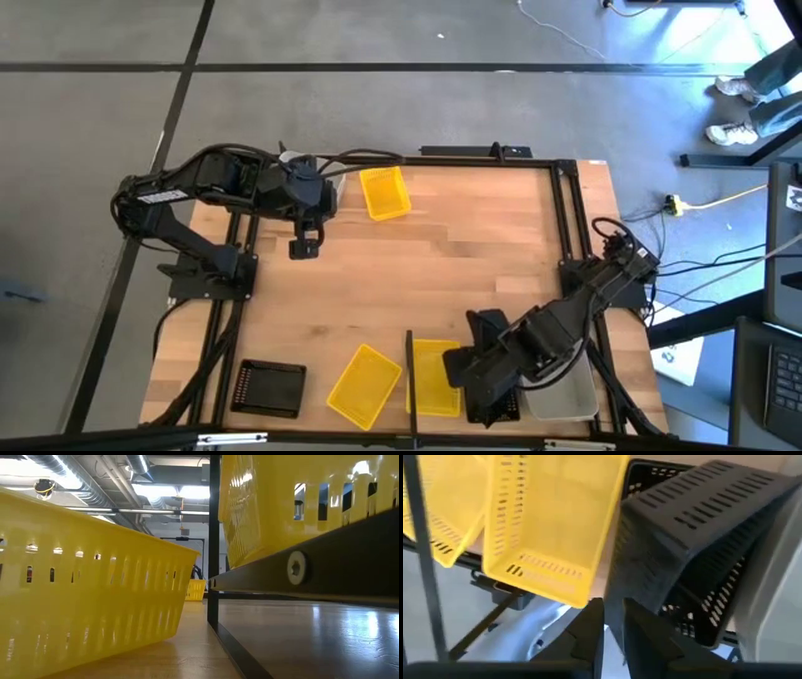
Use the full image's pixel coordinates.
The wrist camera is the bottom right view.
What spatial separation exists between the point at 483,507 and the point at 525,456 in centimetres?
11.3

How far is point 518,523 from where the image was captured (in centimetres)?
27.7

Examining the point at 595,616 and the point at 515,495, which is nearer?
the point at 595,616

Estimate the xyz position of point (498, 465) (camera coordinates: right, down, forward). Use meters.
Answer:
(-0.094, -0.092, 0.219)

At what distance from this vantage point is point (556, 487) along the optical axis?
266 millimetres

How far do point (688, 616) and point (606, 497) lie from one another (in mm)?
156

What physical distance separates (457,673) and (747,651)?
23.7 cm

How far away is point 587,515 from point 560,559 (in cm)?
6.4

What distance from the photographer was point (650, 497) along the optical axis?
0.470ft

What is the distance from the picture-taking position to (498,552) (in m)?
0.260

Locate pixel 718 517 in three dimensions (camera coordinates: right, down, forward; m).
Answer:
(0.058, -0.025, 0.126)

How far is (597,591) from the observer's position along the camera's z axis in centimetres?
30.9

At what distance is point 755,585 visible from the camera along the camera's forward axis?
209 millimetres

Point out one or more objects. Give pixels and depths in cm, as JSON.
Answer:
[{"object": "leaning black basket", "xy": [691, 542], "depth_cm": 11.0}]

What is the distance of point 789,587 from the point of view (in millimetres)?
262

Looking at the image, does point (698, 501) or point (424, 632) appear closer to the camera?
point (698, 501)

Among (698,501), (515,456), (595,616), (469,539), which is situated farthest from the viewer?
(469,539)

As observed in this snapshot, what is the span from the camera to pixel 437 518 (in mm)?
340
